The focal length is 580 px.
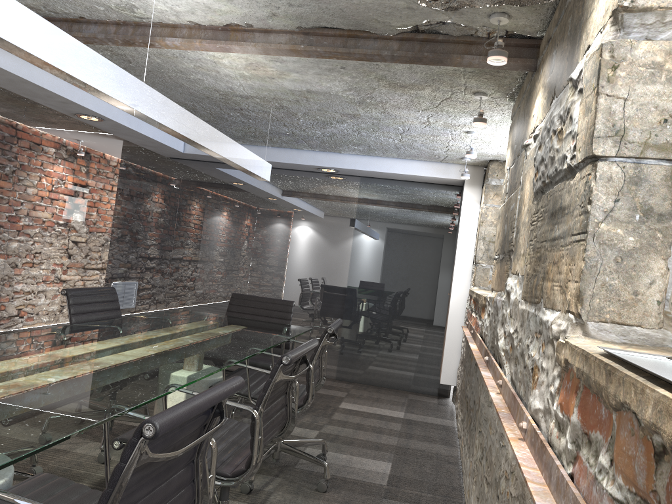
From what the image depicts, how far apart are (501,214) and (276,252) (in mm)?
3234

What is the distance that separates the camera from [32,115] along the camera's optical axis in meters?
4.85

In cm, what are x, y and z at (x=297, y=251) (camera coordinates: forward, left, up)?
(584, 38, 1)

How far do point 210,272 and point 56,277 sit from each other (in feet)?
4.70

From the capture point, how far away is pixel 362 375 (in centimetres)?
565

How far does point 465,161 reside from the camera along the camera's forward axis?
16.1ft

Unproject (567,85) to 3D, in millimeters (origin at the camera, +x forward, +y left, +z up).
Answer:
(1648, -657, 471)

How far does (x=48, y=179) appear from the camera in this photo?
5130 millimetres

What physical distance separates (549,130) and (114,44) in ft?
6.90

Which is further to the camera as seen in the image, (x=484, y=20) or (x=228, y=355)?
(x=228, y=355)

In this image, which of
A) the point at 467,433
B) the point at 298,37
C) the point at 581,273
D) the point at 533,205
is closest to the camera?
the point at 581,273

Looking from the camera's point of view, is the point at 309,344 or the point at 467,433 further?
the point at 467,433

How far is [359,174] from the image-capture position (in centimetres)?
565

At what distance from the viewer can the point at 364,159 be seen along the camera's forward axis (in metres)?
5.33

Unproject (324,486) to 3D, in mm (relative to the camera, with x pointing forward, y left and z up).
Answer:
(2915, 58, -1175)

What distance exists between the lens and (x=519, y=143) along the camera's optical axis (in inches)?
104

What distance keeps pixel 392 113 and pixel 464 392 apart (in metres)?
1.99

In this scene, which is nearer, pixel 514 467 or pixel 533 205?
pixel 514 467

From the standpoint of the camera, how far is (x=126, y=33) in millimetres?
2738

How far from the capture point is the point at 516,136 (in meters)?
2.82

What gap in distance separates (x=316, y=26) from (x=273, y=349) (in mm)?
2319

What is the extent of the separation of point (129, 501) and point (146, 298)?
16.9 feet

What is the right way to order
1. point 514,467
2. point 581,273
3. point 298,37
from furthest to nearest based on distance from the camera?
point 298,37 > point 514,467 > point 581,273
